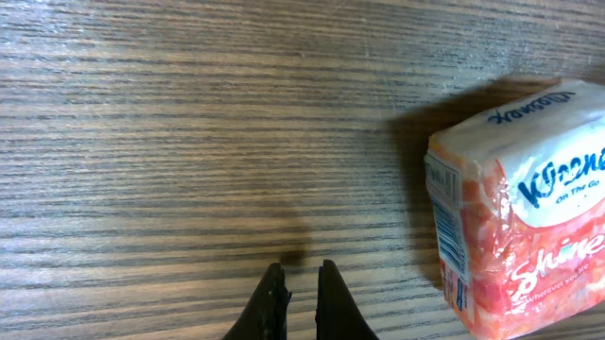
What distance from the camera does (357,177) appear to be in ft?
0.310

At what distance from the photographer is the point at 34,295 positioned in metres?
0.087

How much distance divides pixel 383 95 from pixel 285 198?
4.1 centimetres

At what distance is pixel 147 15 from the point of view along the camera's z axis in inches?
2.63

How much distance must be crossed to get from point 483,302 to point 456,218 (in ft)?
0.086

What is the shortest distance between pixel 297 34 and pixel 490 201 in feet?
0.203

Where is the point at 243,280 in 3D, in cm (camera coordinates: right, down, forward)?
(-2.0, 3.6, 10.1)

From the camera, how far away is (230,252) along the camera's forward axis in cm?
9.5

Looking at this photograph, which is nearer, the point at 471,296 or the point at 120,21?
the point at 120,21

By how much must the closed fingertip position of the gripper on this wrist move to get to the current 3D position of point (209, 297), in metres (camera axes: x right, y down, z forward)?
(-0.030, 0.008, 0.005)

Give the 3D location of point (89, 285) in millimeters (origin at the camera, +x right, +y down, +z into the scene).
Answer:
(-63, 34, 89)

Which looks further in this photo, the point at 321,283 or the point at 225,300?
the point at 225,300

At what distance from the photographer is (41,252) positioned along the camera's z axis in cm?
8.2

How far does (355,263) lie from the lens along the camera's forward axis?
0.108 meters

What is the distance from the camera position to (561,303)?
0.308 feet

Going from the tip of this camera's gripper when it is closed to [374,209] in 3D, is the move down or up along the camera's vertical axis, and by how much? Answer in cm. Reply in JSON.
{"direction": "up", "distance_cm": 2.1}

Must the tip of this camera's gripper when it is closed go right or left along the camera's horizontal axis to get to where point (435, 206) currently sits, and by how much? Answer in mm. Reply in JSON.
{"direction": "right", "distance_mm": 42}

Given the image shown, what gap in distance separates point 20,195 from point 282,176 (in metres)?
0.066

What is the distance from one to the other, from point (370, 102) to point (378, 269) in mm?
62

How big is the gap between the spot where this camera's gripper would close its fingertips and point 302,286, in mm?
14

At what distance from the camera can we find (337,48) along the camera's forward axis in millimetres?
78

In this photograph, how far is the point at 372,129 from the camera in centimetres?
8.9

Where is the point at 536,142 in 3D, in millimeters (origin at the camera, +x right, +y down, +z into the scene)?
(57, -7, 74)

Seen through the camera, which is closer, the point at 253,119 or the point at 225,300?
the point at 253,119

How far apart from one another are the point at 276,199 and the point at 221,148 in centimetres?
2.2
